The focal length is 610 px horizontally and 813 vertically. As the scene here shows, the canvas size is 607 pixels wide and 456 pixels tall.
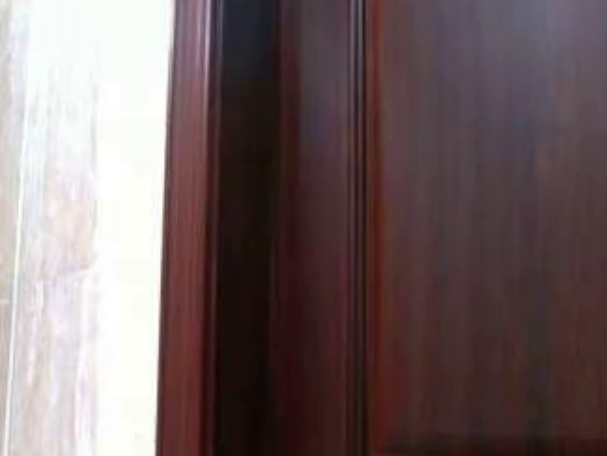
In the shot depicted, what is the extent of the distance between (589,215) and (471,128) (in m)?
0.138

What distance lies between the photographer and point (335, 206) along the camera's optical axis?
0.721m

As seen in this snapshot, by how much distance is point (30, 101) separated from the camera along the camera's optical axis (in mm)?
1021

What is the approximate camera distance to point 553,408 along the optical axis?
53.5 centimetres

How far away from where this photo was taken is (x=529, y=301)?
0.565 meters

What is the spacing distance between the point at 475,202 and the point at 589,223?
110mm

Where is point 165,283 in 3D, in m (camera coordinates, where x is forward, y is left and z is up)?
(0.715, 0.163, -0.050)

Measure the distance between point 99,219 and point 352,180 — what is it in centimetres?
37.2

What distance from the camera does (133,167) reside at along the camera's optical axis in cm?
82.3

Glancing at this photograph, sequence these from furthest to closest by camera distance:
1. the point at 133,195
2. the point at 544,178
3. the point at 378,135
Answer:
the point at 133,195 → the point at 378,135 → the point at 544,178

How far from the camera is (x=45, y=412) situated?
0.866 meters

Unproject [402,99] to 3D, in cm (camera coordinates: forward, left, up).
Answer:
(68.8, -11.0, 10.5)

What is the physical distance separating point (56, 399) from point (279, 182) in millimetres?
400

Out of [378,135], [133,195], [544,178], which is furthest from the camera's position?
[133,195]

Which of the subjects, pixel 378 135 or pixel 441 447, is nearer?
pixel 441 447

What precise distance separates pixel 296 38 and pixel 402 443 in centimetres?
40.9

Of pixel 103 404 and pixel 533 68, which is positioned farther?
pixel 103 404

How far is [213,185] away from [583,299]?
1.337 ft

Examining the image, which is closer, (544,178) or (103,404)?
(544,178)

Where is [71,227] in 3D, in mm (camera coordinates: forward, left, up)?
(895, 341, 0)

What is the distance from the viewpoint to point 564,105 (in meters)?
0.574

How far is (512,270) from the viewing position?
0.580 m

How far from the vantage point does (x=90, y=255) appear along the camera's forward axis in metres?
0.854
